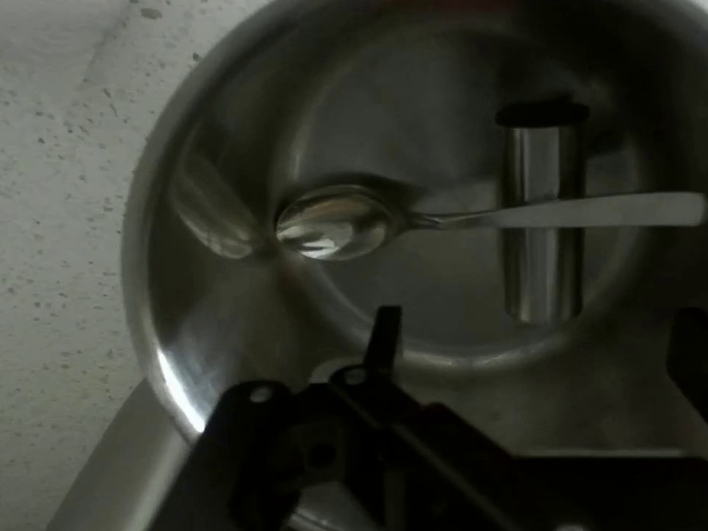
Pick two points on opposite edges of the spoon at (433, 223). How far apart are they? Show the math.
Physical span ~ 15.2 cm
Edge pixels: (276, 223), (701, 223)
Span in the image = 701 - 276 = 425 px
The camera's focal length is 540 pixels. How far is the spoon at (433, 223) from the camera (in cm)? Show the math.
Distance = focal length * physical span / span in the image = 540 * 15.2 / 425 = 19.3 cm
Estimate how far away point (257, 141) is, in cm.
19.1
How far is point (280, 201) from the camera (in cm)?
21.7
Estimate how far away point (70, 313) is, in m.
0.260
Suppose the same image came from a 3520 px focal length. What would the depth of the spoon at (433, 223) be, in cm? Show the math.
Distance = focal length * physical span / span in the image = 3520 * 15.2 / 425 = 125.9 cm
